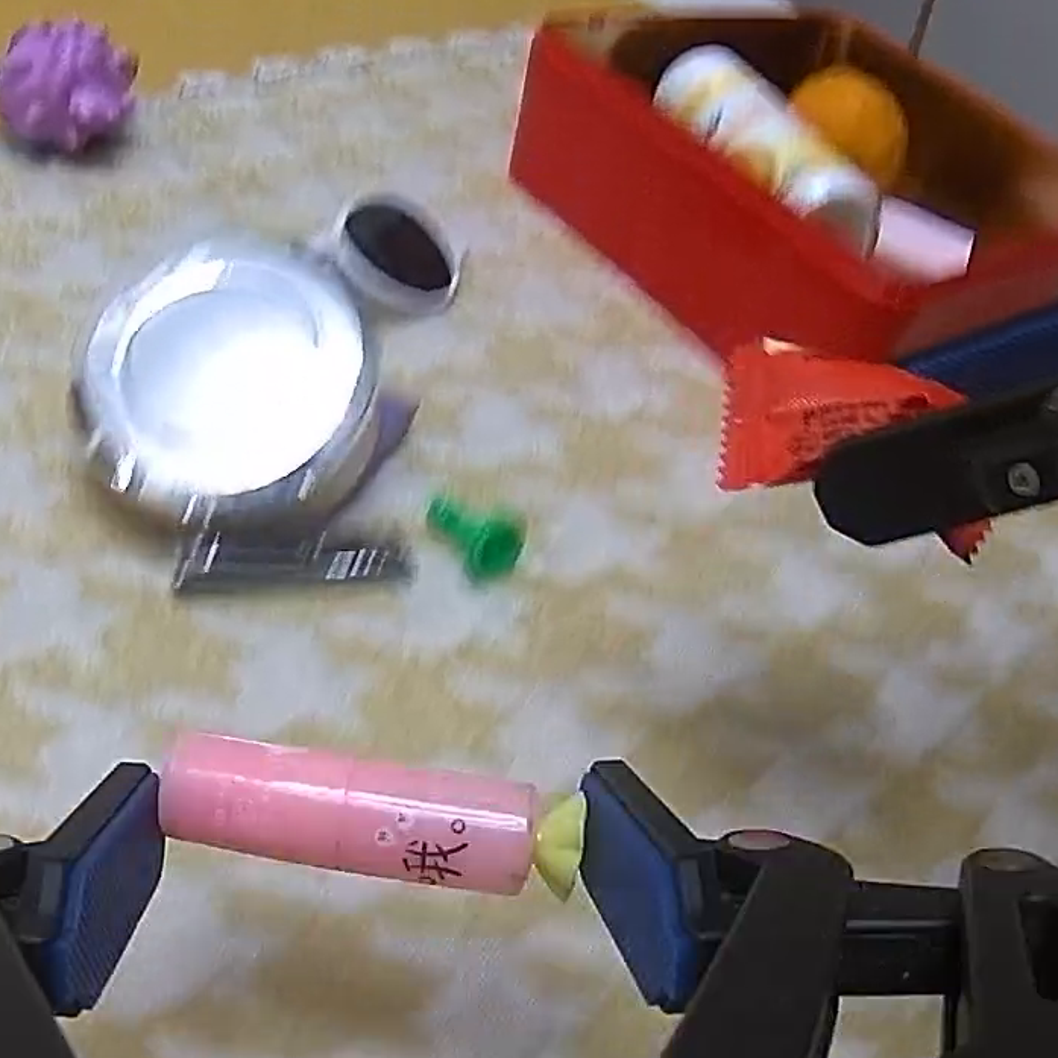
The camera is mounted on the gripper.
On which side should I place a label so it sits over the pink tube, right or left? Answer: Left.
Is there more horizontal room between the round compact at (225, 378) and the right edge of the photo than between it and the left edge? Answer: Yes.
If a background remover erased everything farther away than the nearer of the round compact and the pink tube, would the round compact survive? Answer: No.
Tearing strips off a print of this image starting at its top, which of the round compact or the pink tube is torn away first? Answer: The round compact.
